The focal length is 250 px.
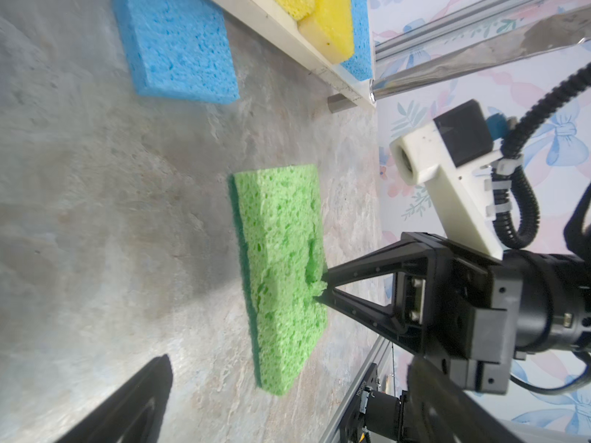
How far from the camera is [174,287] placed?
0.541ft

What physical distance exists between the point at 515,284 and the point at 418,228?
0.63 metres

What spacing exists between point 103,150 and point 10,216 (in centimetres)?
4.9

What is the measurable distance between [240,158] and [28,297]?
161 mm

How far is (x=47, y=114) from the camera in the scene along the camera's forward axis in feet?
0.38

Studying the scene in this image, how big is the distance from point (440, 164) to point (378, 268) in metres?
0.07

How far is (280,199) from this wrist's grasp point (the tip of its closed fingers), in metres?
0.08

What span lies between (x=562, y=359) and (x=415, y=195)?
0.46 metres

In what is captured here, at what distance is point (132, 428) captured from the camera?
0.07 meters

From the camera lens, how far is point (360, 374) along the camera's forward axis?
48.6 cm

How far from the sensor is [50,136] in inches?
4.53

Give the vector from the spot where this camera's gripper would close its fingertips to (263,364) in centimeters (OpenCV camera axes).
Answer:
(-1.4, 2.0, 4.2)

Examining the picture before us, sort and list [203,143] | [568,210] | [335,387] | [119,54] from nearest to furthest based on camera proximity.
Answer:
1. [119,54]
2. [203,143]
3. [335,387]
4. [568,210]

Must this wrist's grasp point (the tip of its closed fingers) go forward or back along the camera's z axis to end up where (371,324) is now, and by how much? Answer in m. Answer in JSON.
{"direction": "forward", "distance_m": 0.078}

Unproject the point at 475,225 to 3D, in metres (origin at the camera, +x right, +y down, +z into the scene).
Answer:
(0.103, 0.003, 0.146)

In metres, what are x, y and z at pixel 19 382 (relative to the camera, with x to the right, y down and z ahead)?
(-0.119, 0.065, 0.102)

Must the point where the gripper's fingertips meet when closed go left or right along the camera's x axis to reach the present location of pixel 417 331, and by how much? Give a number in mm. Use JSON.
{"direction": "right", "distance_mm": 82}

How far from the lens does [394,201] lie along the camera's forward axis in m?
0.73

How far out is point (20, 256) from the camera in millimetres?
105

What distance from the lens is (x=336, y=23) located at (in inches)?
7.82

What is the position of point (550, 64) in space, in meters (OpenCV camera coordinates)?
(0.550, -0.317, 0.560)

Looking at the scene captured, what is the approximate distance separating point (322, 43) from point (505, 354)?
0.750ft

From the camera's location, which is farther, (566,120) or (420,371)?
(566,120)

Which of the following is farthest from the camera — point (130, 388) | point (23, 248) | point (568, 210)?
point (568, 210)

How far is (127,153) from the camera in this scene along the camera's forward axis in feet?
0.47

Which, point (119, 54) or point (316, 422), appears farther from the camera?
point (316, 422)

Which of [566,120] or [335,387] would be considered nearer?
[335,387]
